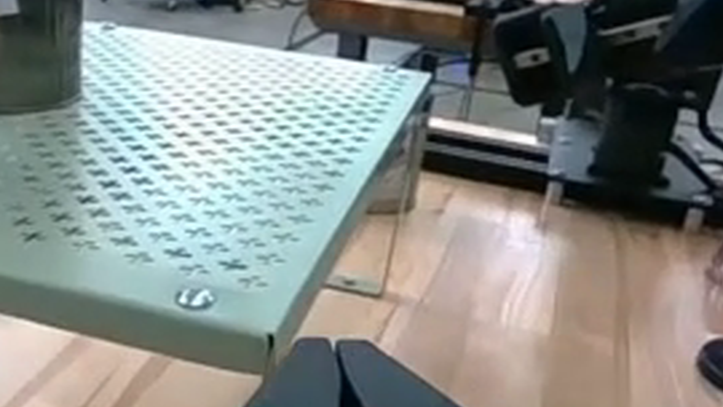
Input: Looking at this photo, what's the depth of the surface at (124, 57)? In centimetres, please.
Output: 44.6cm
Input: Would you say the surface at (97, 311) lies more than 9cm from where the camera is? (yes/no)
Output: Yes
Input: Estimate depth: the surface at (713, 336). In centimetres, please.
Output: 54.5cm
Input: Which is more close to camera, the surface at (73, 36) or the surface at (129, 274)?
Output: The surface at (129, 274)
Input: Measure the surface at (73, 36) to the surface at (713, 336), straight line. In centimetres, please.
Output: 41.0cm
Input: What's the z-distance of the surface at (448, 373) from the camera? In centimetres, please.
Output: 46.1cm
Input: Camera-to-surface at (702, 4) range? In centimetres, please.
Output: 53.0cm
